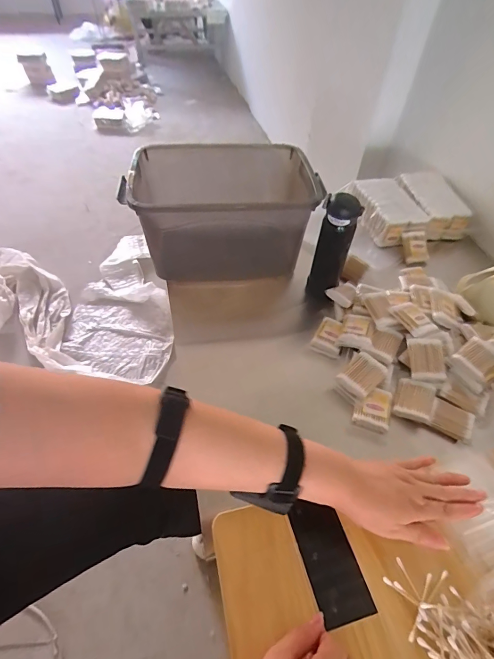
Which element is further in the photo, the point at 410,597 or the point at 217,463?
the point at 410,597

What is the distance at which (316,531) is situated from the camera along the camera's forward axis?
428 mm

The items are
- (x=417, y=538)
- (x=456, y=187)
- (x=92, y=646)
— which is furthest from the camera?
(x=456, y=187)

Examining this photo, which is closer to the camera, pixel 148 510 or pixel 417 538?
pixel 417 538

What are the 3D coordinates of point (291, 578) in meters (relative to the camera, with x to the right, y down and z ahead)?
(0.048, 0.271, 0.385)

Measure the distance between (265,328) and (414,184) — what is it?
1.777ft

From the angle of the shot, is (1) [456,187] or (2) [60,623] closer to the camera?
(2) [60,623]

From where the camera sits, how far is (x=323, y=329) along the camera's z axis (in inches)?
26.71

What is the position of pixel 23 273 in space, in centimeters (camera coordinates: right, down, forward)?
(-85.8, -21.4, 135.9)

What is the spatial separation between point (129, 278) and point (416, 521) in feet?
4.170

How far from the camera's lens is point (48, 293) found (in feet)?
4.285

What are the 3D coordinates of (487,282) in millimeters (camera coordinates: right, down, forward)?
(483, -95, 713)

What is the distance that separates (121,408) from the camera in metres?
0.283

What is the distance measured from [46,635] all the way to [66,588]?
0.253 ft

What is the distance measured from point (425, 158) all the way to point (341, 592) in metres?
1.172

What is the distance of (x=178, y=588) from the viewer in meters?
0.782

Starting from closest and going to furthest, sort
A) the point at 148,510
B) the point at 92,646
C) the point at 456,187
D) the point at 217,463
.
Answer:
the point at 217,463 < the point at 148,510 < the point at 92,646 < the point at 456,187

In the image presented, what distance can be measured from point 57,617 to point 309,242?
3.155 ft

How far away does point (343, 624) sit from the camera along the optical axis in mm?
375

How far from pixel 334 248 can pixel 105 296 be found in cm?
96.9

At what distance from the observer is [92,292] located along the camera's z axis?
1.341 meters

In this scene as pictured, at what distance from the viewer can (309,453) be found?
366mm

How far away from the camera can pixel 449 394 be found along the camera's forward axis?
60.4 cm
